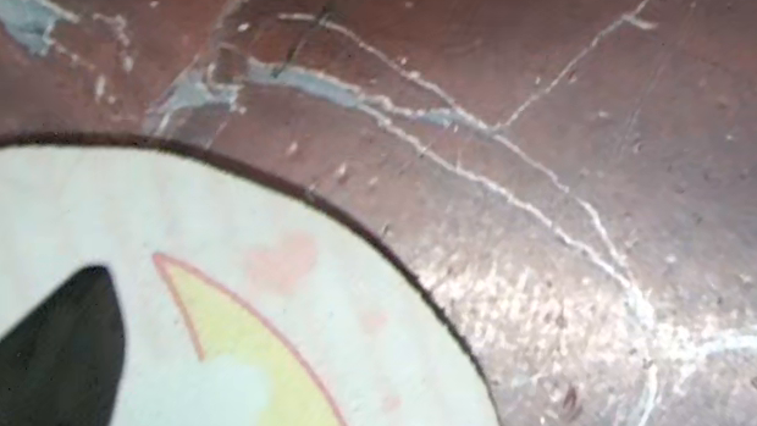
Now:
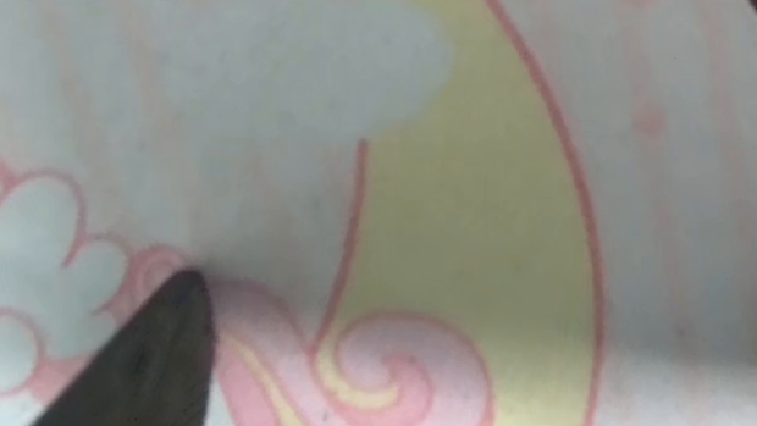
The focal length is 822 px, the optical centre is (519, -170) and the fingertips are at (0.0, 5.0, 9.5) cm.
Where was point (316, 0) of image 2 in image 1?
[184, 369]
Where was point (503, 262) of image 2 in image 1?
out of view
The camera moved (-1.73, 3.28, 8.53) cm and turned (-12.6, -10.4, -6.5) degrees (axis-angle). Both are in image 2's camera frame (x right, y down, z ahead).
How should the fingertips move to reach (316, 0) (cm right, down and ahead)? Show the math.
Match in image 1: (184, 369)
Lens distortion: small, but non-square pixels can throw off triangulation
Depth ~ 8.7 cm
Right of the camera = (x - centre x) * depth / focal length = (316 - 519) * 8.7 / 822 = -2.1 cm
Down from the camera = (y - centre y) * depth / focal length = (0 - (-170)) * 8.7 / 822 = 1.8 cm
From the fingertips = (right, down, depth) - fingertips = (-2.1, 1.8, 8.7) - (0.0, 5.0, 9.5) = (-2.1, -3.2, -0.8) cm
If I closed now, would that point be between the fingertips? no
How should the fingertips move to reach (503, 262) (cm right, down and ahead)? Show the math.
Match in image 1: out of view, so can't triangulate
Depth ~ 9.4 cm
Right of the camera ~ -0.2 cm
Down from the camera ~ 4.6 cm
From the fingertips = (right, down, depth) - fingertips = (-0.2, 4.6, 9.4) - (0.0, 5.0, 9.5) = (-0.2, -0.4, -0.1) cm
If I closed now, would that point be between the fingertips? yes
